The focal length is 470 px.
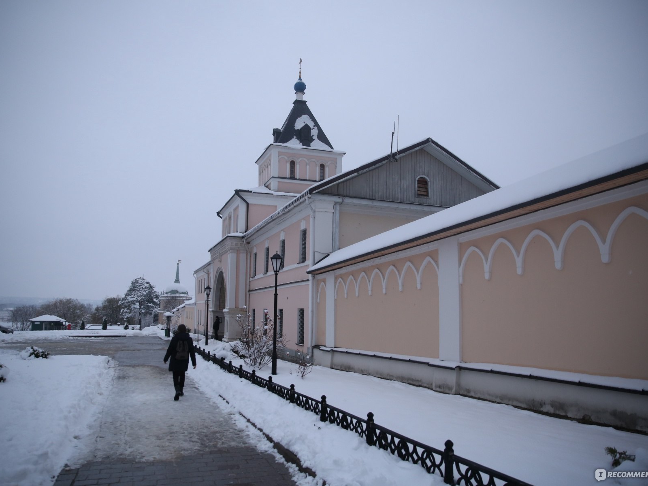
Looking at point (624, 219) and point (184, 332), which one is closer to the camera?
point (624, 219)

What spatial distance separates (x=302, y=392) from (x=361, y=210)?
32.7 ft

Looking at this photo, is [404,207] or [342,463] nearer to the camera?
[342,463]

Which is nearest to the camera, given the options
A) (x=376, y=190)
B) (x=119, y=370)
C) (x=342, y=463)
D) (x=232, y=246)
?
(x=342, y=463)

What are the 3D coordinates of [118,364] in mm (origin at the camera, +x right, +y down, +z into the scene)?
(-7684, 4524, 17274)

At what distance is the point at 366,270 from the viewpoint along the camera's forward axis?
13888 millimetres

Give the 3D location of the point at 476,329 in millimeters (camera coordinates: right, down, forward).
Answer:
(2988, 1692, 9275)

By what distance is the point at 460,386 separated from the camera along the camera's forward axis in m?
9.38

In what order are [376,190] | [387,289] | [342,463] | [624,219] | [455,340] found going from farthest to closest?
[376,190]
[387,289]
[455,340]
[624,219]
[342,463]

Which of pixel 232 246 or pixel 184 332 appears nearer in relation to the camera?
pixel 184 332

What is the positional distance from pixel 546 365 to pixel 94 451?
22.5ft

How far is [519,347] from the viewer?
8.24m

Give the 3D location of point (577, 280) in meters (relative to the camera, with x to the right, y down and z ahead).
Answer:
(3.84, 0.56, 7.23)

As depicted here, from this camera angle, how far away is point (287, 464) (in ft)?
19.2

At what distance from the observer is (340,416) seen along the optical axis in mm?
6843

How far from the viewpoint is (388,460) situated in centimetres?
514

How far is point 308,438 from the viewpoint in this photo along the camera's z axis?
20.8 ft

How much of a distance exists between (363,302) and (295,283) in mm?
6234

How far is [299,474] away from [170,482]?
145 cm

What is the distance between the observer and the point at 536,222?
8003 mm

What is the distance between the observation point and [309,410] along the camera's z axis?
785 centimetres

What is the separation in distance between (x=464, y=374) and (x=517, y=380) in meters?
1.45

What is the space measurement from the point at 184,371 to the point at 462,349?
6025 millimetres
